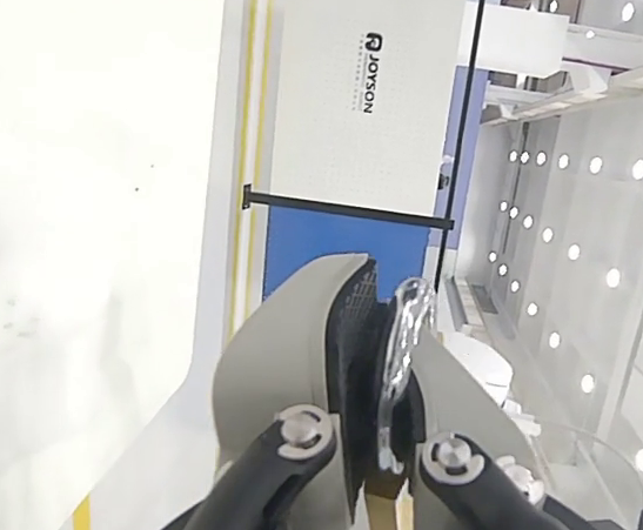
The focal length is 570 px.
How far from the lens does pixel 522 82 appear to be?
478.65 inches

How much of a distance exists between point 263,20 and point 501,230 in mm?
9989

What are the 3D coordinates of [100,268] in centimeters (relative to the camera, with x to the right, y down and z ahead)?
(-17.1, 0.4, 45.8)

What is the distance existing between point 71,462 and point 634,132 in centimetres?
1233.2

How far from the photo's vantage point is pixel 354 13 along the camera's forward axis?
3.115 meters

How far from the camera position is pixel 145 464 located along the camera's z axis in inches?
107.40

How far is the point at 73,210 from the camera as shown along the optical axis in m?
0.408

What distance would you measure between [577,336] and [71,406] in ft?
39.072

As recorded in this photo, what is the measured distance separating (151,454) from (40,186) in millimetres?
2702

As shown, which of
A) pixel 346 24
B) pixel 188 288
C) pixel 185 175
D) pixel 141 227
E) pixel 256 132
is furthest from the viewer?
pixel 256 132

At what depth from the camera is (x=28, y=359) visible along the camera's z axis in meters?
0.380

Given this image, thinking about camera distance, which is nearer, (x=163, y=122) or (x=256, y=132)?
(x=163, y=122)

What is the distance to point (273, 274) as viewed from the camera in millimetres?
3642

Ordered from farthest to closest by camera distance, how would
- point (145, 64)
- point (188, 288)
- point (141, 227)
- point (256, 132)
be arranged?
1. point (256, 132)
2. point (188, 288)
3. point (141, 227)
4. point (145, 64)

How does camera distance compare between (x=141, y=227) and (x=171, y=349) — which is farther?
(x=171, y=349)

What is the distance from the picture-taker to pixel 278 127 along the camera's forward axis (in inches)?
132.08

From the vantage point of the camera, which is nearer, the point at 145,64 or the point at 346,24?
the point at 145,64

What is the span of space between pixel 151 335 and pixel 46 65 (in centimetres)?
30.1

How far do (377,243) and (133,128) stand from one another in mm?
3015

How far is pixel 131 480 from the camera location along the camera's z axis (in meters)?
2.587

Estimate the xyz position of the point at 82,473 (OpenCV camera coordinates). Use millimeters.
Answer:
(-204, 178, 487)

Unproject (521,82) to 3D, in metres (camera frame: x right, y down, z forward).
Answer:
(4.342, -3.978, 12.161)

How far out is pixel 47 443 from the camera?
42.1cm
